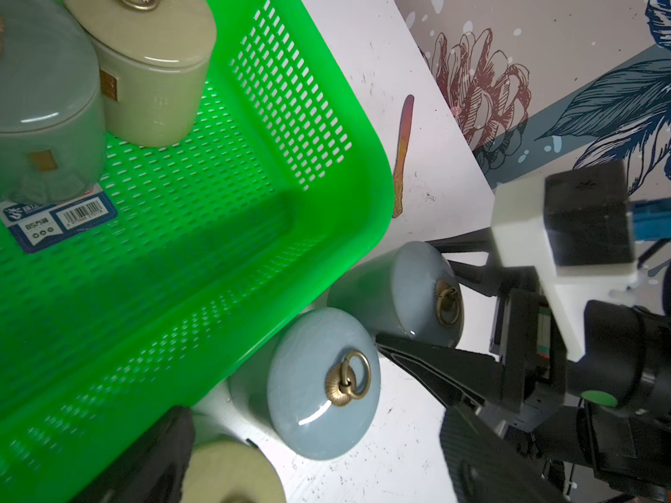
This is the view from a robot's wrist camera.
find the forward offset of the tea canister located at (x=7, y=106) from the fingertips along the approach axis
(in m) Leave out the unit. 0.074
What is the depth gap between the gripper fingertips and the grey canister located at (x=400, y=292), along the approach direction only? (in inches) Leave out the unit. 4.0
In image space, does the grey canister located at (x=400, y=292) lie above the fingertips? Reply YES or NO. YES
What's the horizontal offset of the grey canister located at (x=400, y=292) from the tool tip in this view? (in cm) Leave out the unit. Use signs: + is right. +5.5
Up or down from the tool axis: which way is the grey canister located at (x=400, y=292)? down
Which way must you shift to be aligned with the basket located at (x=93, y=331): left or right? left
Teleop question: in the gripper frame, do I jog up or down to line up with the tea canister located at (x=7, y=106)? up
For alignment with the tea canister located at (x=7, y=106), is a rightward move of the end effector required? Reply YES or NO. NO
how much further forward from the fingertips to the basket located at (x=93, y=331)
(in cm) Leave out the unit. 8.3
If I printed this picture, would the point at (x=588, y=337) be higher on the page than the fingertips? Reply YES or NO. YES
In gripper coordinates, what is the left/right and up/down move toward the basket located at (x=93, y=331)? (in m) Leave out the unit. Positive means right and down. [-0.145, +0.039]
